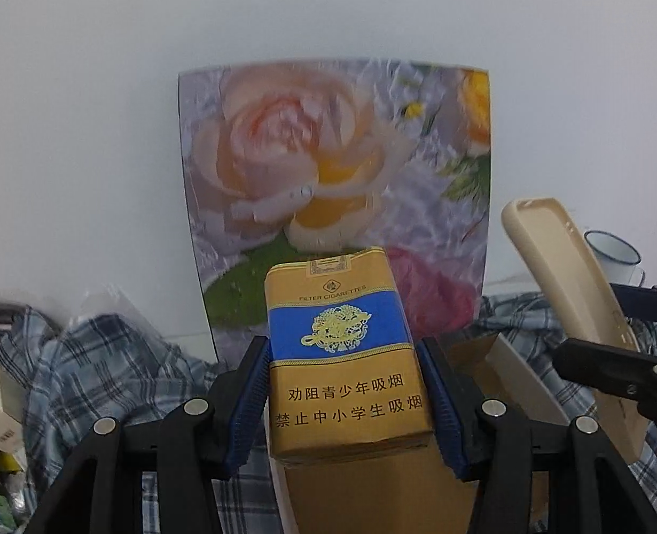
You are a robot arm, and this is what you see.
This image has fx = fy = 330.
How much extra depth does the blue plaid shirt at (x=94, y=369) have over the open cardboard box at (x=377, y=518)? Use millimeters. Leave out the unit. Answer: 48
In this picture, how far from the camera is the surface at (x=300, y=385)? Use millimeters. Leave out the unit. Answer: 104
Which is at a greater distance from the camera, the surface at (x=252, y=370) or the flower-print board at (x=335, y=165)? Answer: flower-print board at (x=335, y=165)
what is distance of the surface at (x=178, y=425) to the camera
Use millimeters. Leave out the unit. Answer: 71
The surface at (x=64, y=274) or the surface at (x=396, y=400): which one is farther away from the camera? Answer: surface at (x=64, y=274)
